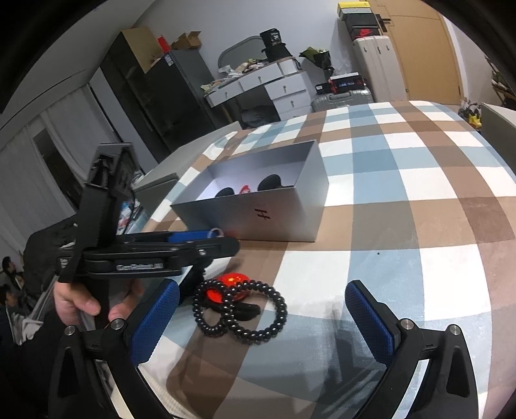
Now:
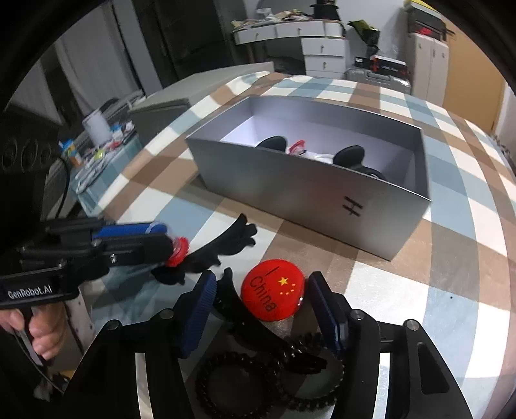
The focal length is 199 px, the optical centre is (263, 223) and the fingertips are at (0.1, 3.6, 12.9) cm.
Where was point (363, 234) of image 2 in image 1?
[284, 230]
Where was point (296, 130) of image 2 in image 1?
[245, 178]
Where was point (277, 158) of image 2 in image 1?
[223, 200]
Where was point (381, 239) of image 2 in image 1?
[296, 229]
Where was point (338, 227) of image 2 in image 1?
[268, 231]
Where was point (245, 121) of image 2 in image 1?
[210, 183]
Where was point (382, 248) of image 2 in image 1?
[303, 235]
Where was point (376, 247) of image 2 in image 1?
[299, 236]
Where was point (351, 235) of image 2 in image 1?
[279, 234]
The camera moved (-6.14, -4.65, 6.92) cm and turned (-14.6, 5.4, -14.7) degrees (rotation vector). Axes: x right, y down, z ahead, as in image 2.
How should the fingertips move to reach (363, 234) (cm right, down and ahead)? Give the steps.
Match in image 1: (284, 230)
Lens distortion: too large to triangulate
Estimated depth ≈ 11.8 cm
Right of the camera ≈ 6.6 cm
Down from the camera ≈ 0.7 cm
Offset = (right, down, depth) − fingertips = (6.6, 0.7, 11.8) − (0.1, 3.6, 12.9) = (6.5, -2.9, -1.1) cm
Between the fingers? no
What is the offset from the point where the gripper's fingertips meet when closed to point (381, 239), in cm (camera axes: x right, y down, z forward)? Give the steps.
Match in image 1: (296, 229)
Lens distortion: too large to triangulate
Estimated depth ≈ 11.1 cm
Right of the camera ≈ 7.5 cm
Down from the camera ≈ 1.0 cm
Offset = (right, down, depth) − fingertips = (7.5, 1.0, 11.1) − (0.1, 3.6, 12.9) = (7.4, -2.6, -1.8) cm
Between the fingers? no
